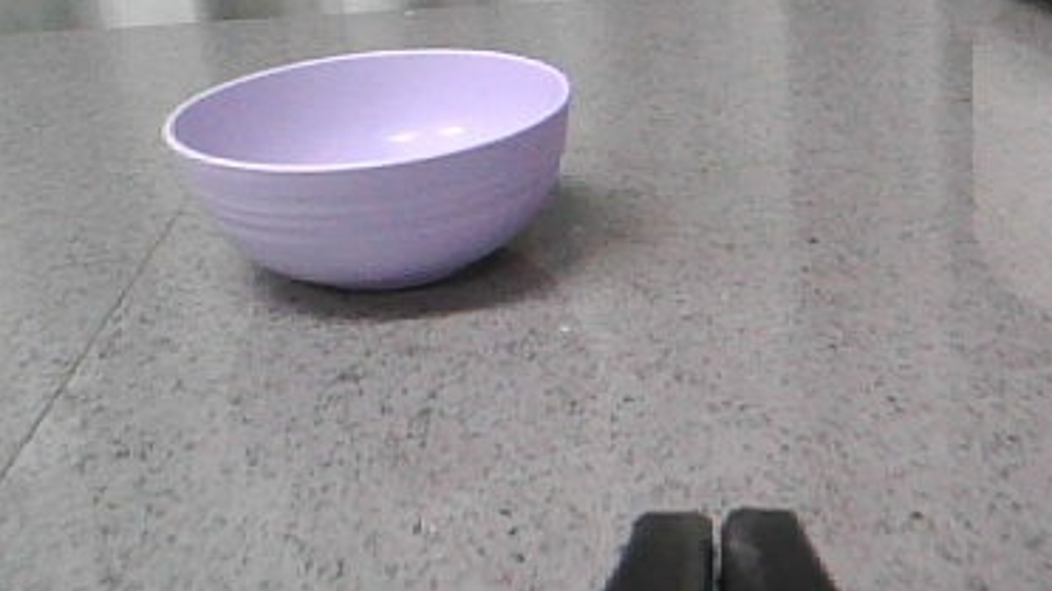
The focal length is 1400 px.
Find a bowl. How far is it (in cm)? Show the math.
Pixel: (386, 168)
Opposite edges: (182, 168), (558, 168)
Size in pixels = 558 − 182 = 376 px
Actual size ≈ 11.6 cm
Distance from the camera = focal length × actual size / size in pixels = 1400 × 11.6 / 376 = 43.2 cm
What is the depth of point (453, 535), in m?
0.341
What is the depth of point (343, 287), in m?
0.477
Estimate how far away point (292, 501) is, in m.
0.358
